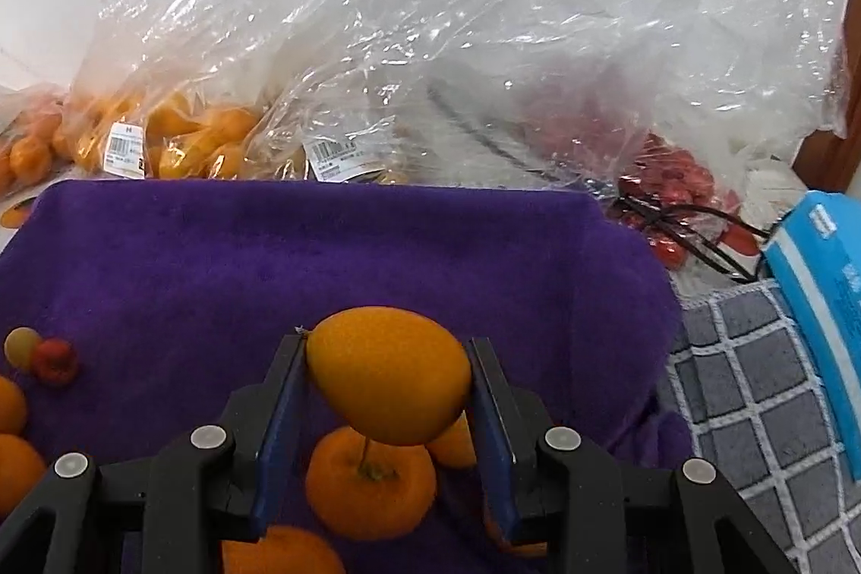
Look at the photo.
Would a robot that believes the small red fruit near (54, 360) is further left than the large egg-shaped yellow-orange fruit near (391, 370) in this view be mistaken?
no
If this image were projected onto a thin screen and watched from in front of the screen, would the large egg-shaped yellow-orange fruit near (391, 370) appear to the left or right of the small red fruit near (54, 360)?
right
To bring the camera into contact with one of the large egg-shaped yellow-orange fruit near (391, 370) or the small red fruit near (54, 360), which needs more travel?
the small red fruit
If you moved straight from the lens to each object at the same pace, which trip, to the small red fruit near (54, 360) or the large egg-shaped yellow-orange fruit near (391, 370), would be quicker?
the large egg-shaped yellow-orange fruit
